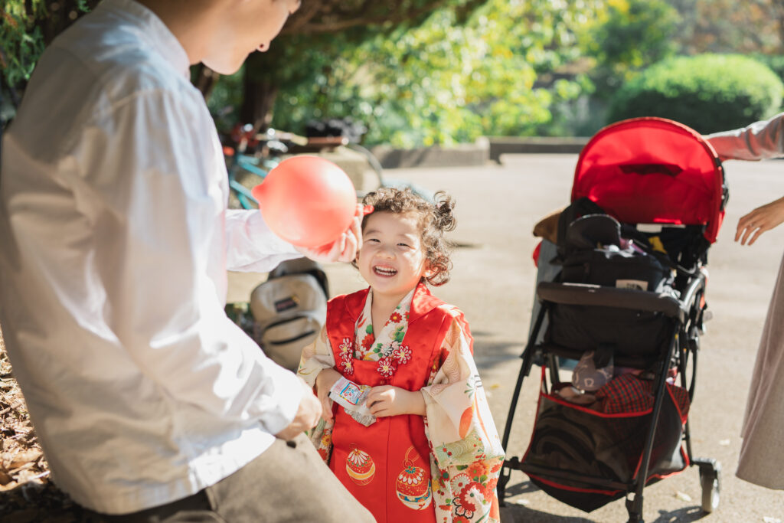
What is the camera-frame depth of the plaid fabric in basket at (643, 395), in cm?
321.3
